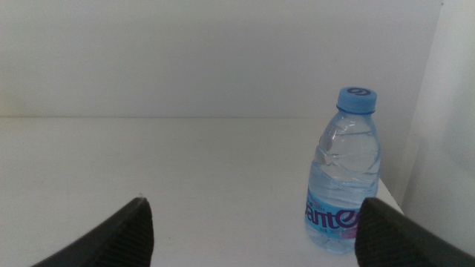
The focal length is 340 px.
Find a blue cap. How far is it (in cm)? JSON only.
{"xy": [357, 99], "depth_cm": 27.5}
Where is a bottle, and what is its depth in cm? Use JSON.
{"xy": [344, 178], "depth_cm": 29.9}
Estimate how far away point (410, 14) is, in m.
0.554
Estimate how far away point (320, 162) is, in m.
0.313
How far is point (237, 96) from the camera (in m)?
0.627
